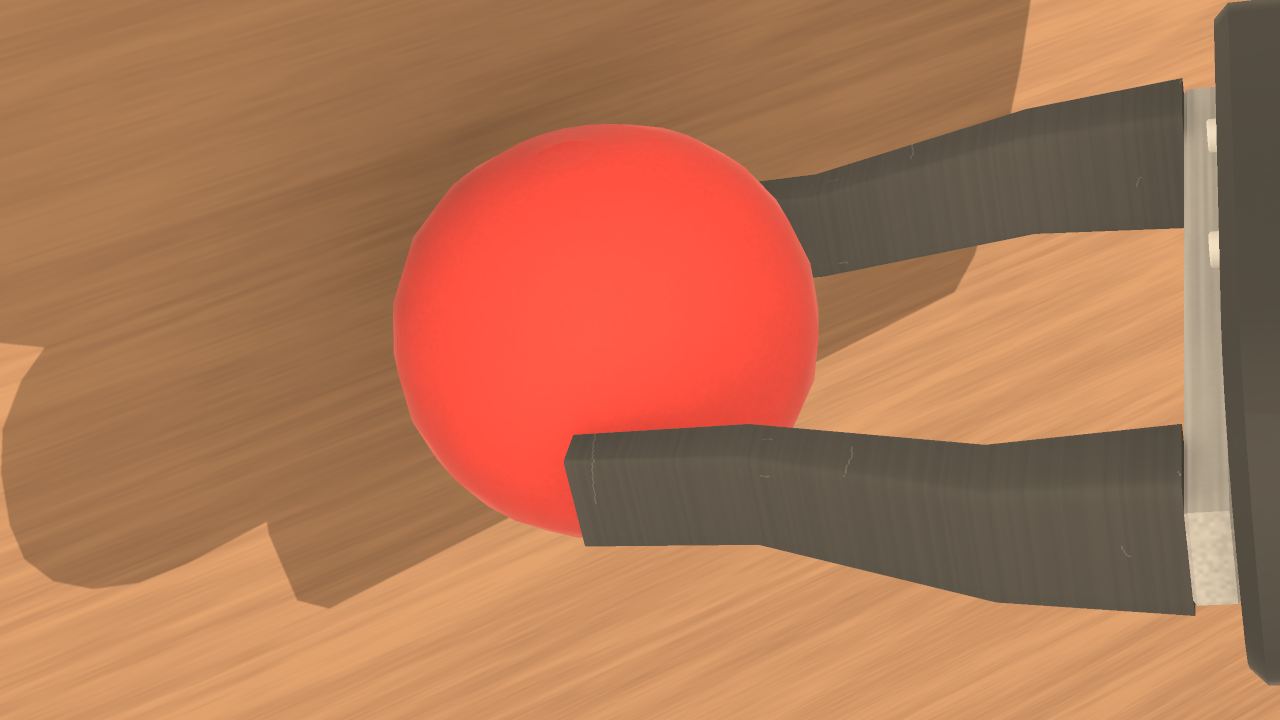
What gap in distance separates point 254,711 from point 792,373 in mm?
127

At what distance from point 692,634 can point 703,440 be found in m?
0.16

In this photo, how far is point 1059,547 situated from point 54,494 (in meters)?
0.16

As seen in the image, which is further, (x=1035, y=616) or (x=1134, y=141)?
(x=1035, y=616)

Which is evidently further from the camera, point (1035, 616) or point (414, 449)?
point (1035, 616)

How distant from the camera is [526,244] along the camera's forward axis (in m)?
0.34

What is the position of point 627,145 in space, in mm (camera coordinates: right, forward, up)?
(-2, 359, 32)

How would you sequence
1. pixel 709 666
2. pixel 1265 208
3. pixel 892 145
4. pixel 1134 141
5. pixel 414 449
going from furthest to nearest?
pixel 709 666
pixel 892 145
pixel 414 449
pixel 1134 141
pixel 1265 208

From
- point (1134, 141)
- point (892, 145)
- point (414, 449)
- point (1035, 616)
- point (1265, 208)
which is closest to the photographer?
point (1265, 208)

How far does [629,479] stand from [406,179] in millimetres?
76

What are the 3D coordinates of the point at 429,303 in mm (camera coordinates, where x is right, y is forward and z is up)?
(-31, 353, 8)

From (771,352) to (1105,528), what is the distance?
0.212 feet

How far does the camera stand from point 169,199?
361mm

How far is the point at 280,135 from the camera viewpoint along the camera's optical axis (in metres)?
0.37

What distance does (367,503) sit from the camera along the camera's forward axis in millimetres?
416

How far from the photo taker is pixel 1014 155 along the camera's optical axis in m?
0.39

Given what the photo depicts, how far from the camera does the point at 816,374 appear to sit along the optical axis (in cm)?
47.3

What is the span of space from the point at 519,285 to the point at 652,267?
0.062 feet

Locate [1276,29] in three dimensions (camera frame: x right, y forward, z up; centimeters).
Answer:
(9.6, 36.6, 5.0)

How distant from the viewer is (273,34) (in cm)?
35.8

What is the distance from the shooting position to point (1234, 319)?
300 millimetres

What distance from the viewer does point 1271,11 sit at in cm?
37.2
